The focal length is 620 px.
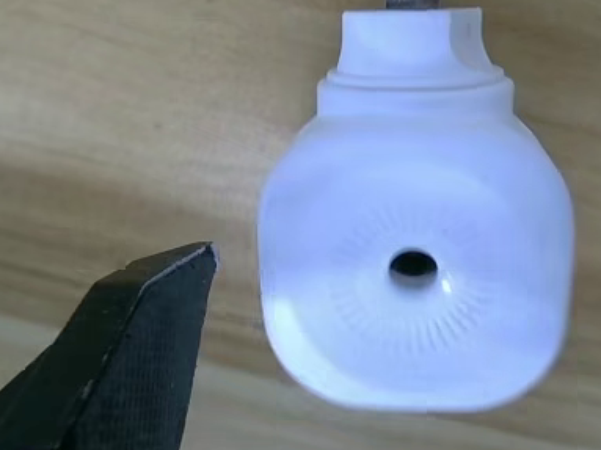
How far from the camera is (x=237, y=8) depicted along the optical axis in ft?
0.446

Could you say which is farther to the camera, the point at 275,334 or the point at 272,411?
the point at 272,411

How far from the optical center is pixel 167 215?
0.160 m

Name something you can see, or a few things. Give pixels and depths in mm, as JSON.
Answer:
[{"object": "mosquito repellent heater", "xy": [416, 272], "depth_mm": 110}]

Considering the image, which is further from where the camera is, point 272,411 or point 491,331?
point 272,411

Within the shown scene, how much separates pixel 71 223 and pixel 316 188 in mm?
86

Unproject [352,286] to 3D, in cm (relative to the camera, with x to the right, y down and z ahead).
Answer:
(0.9, 1.1, 11.1)

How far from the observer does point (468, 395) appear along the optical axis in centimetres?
10.8

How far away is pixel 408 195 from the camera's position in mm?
104

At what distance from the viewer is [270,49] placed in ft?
0.453

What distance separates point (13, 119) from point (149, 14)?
1.78 inches

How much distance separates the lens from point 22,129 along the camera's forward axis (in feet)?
0.518

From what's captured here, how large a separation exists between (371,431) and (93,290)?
0.117 m

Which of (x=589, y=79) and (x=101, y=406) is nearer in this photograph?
(x=101, y=406)

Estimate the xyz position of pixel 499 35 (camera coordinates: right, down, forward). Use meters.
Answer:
(0.043, -0.041, 0.126)

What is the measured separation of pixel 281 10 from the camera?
134 millimetres

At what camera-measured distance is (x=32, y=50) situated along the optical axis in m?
0.149

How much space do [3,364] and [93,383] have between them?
140 mm
